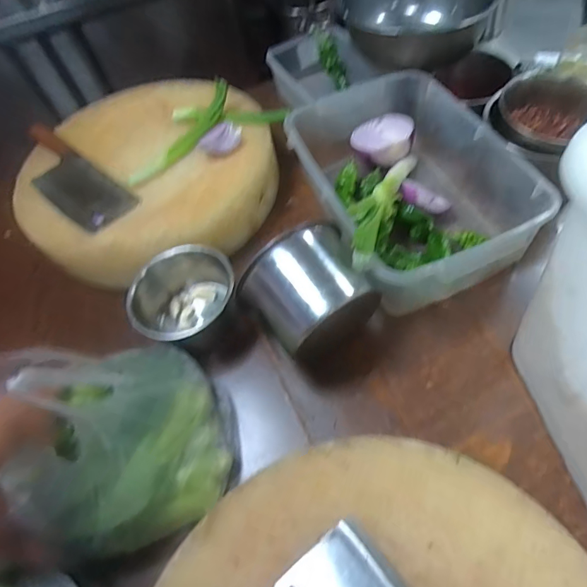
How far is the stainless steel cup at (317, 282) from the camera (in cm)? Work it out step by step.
Edge pixels: (269, 242), (352, 334)
Actual span ~ 15.1 cm
Span in pixels = sqrt((352 - 269)**2 + (334 - 242)**2) = 124 px
Focal length ~ 440 px
Distance = focal length * actual span / span in pixels = 440 * 15.1 / 124 = 53.6 cm
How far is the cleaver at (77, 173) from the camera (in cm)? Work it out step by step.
Edge pixels: (30, 128), (134, 207)
Actual span ~ 20.0 cm
Span in pixels = sqrt((134 - 30)**2 + (207 - 128)**2) = 131 px
Distance = focal length * actual span / span in pixels = 440 * 20.0 / 131 = 67.2 cm
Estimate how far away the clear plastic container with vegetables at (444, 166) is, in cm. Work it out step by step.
Edge pixels: (362, 82), (481, 282)
Actual span ~ 34.5 cm
Span in pixels = sqrt((481 - 362)**2 + (282 - 82)**2) = 233 px
Distance = focal length * actual span / span in pixels = 440 * 34.5 / 233 = 65.2 cm
